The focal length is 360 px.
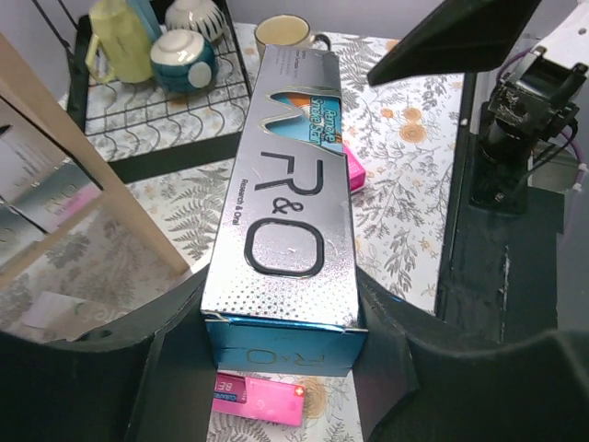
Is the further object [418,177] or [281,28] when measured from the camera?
[281,28]

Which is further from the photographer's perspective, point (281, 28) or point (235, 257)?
point (281, 28)

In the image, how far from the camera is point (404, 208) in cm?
48.9

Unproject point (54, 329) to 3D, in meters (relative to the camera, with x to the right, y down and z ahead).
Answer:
(-0.265, 0.119, 0.407)

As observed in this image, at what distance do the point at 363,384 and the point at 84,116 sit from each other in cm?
64.2

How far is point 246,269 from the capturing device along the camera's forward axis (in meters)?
0.11

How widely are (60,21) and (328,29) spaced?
50.5 centimetres

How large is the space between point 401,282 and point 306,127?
1.054 ft

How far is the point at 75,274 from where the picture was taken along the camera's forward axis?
48.2 cm

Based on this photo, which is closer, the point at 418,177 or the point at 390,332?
the point at 390,332

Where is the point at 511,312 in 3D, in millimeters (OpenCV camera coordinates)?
(256, 101, 408)

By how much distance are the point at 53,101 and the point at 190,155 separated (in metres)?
0.29

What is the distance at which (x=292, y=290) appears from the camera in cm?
11.0

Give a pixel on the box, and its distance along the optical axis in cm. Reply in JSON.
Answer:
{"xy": [290, 211], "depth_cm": 13.1}

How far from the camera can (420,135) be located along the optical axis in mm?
551

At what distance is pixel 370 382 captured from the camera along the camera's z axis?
10.0cm

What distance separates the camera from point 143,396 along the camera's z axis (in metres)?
0.07

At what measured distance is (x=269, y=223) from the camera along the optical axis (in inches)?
4.98
